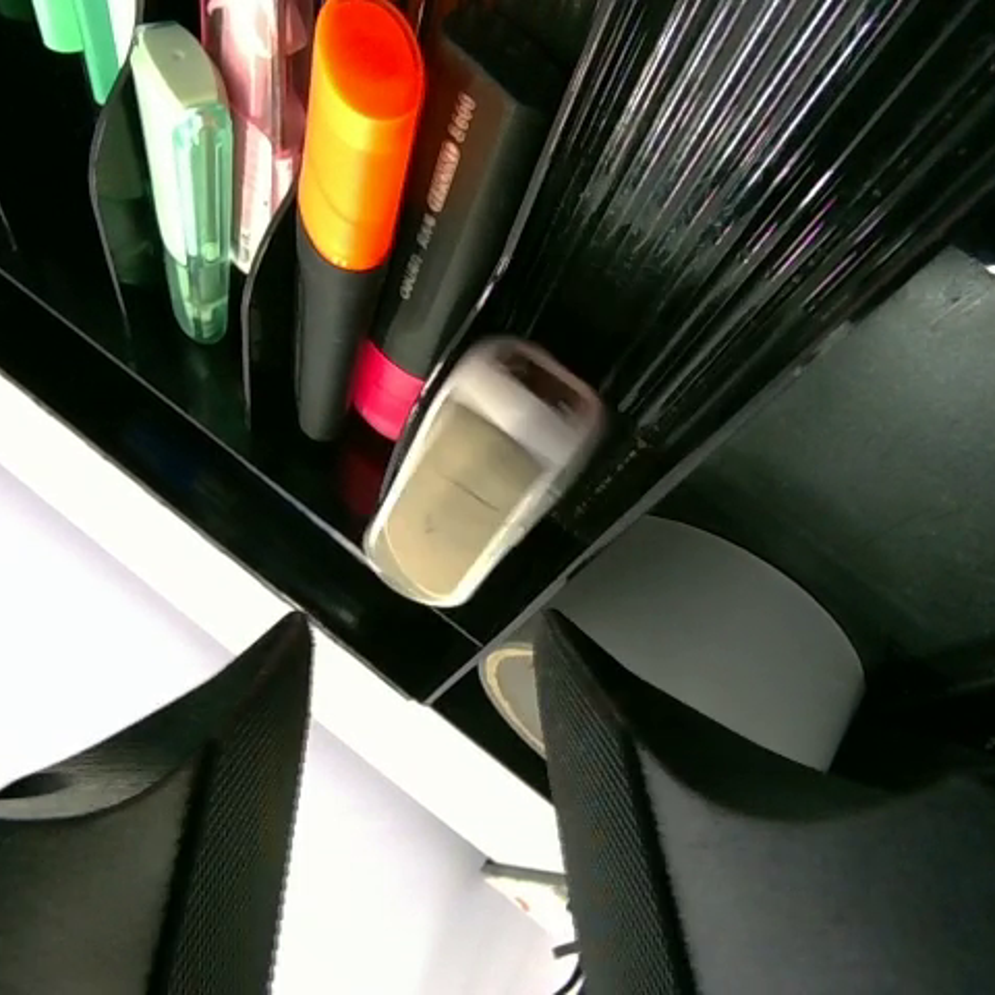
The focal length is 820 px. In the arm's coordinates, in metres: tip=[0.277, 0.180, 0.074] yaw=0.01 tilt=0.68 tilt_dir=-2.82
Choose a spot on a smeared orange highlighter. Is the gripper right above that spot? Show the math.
Smeared orange highlighter: at (367, 77)
Spot straight below the gripper: (507, 508)
Error right in the picture ≈ -0.037 m
Error up in the picture ≈ 0.069 m
Picture right, in the arm's axes = (cos(yaw), sin(yaw)) = (cos(0.01), sin(0.01)) = (1.000, 0.010)
Picture up, in the arm's axes = (-sin(yaw), cos(yaw)) = (-0.010, 1.000)
Move = error right · picture right + error up · picture up = -0.037 · (1.000, 0.010) + 0.069 · (-0.010, 1.000) = (-0.038, 0.069) m
New position = tip + move = (0.277, 0.180) + (-0.038, 0.069) = (0.239, 0.249) m
Distance to move = √((-0.038)² + 0.069²) = 0.079 m
Lined up (within 0.02 m)? 0.079 ≥ 0.02, so no
